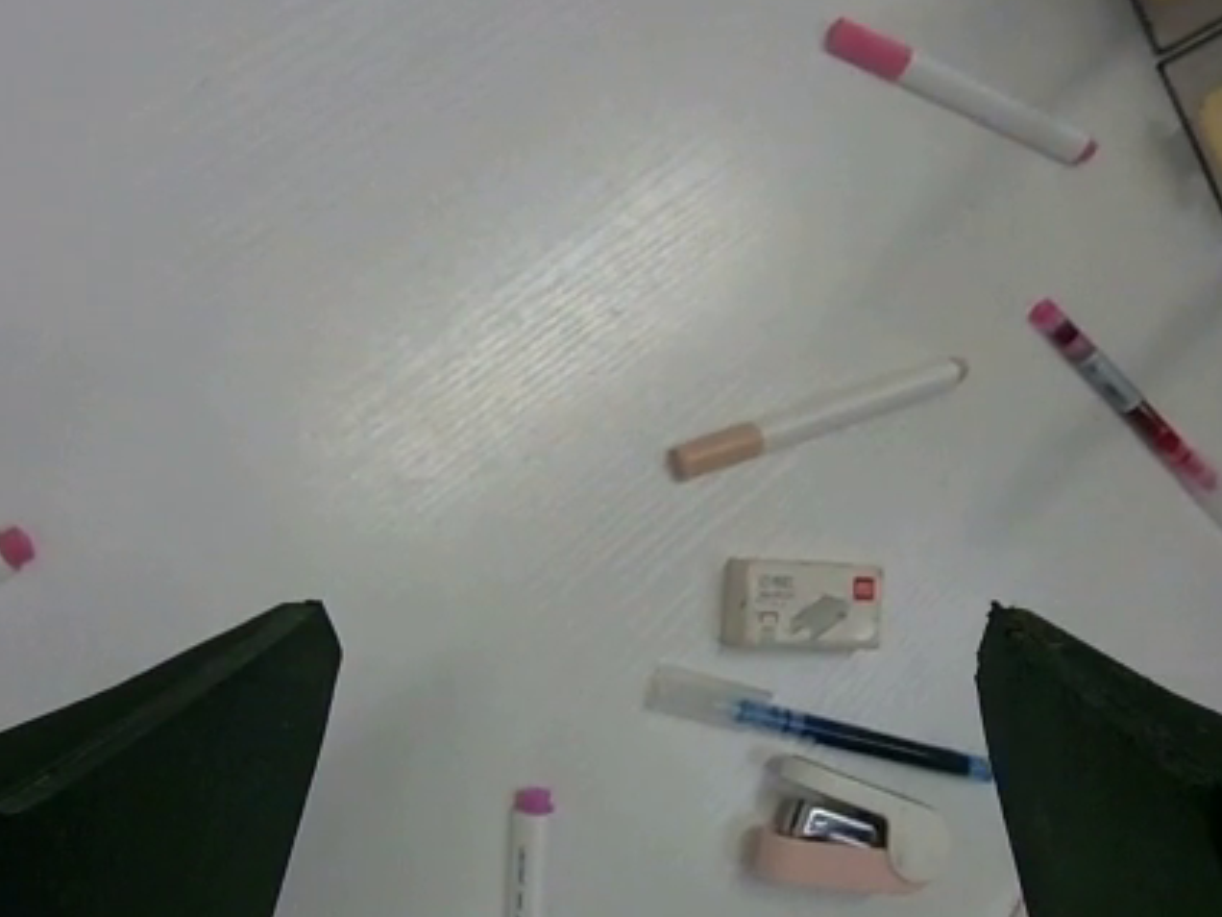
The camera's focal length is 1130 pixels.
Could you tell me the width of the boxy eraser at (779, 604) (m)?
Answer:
0.029 m wide.
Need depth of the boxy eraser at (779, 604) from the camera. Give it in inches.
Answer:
It's roughly 15.4 in from the lens.
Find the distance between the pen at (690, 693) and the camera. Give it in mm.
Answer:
It's 389 mm away.
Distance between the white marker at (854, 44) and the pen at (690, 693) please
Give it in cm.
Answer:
approx 24.7 cm
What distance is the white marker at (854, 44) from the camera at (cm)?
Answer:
I'd say 42.3 cm.
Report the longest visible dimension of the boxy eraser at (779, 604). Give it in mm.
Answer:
It's 57 mm long.
